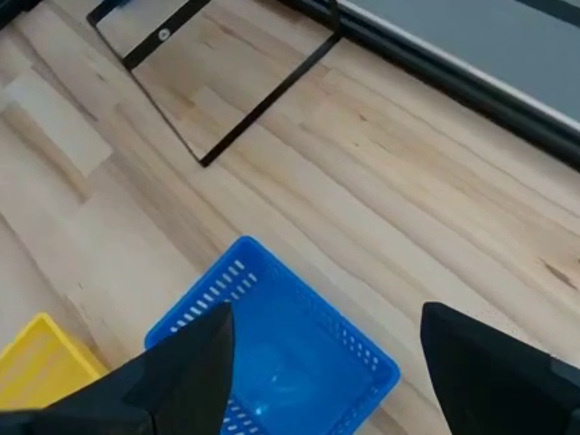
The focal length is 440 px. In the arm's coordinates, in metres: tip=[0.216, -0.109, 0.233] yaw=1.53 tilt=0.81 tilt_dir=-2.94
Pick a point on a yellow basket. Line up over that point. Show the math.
Yellow basket: pixel (45, 366)
Going straight down, the gripper lands at: (378, 391)
Error right in the image: about -0.281 m
Error up in the image: about 0.026 m
Image right, in the arm's axes = (cos(yaw), sin(yaw)) = (cos(1.53), sin(1.53)) = (0.041, 0.999)
Image up, in the arm's axes = (-sin(yaw), cos(yaw)) = (-0.999, 0.041)
Move = error right * image right + error up * image up = -0.281 * (0.041, 0.999) + 0.026 * (-0.999, 0.041) = (-0.037, -0.280) m
Target = tip + move = (0.216, -0.109) + (-0.037, -0.280) = (0.179, -0.389) m
Length of the move = sqrt((-0.037)^2 + (-0.280)^2) = 0.282 m
Already lined up (within 0.02 m)? 0.282 >= 0.02, so no
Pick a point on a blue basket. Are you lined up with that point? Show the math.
Blue basket: pixel (315, 376)
Going straight down, the gripper lands at: (378, 391)
Error right in the image: about -0.051 m
Error up in the image: about 0.017 m
Image right, in the arm's axes = (cos(yaw), sin(yaw)) = (cos(1.53), sin(1.53)) = (0.041, 0.999)
Image up, in the arm's axes = (-sin(yaw), cos(yaw)) = (-0.999, 0.041)
Move = error right * image right + error up * image up = -0.051 * (0.041, 0.999) + 0.017 * (-0.999, 0.041) = (-0.019, -0.050) m
Target = tip + move = (0.216, -0.109) + (-0.019, -0.050) = (0.197, -0.159) m
Length of the move = sqrt((-0.019)^2 + (-0.050)^2) = 0.053 m
Lined up (within 0.02 m)? 0.053 >= 0.02, so no
